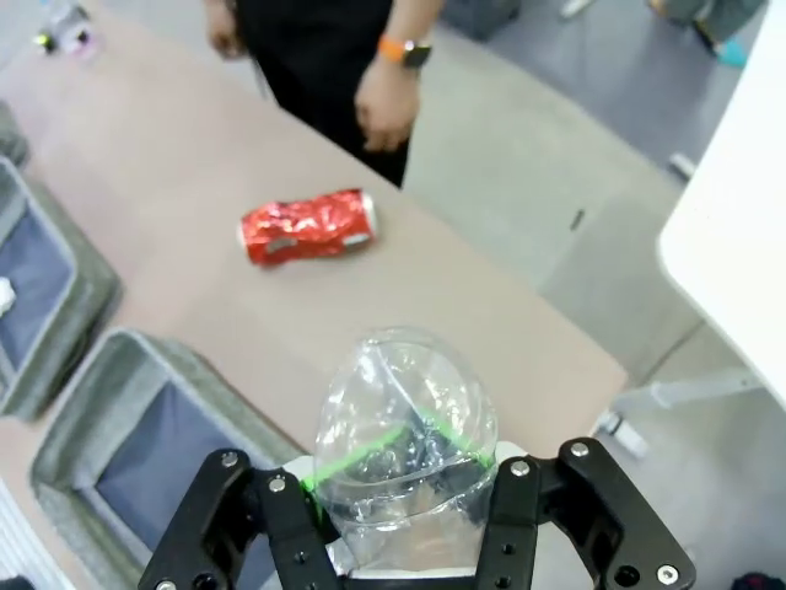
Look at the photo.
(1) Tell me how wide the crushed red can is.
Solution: The physical width of the crushed red can comes out to 5.5 centimeters.
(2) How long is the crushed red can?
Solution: Physically, the crushed red can is about 12.5 centimeters in length.
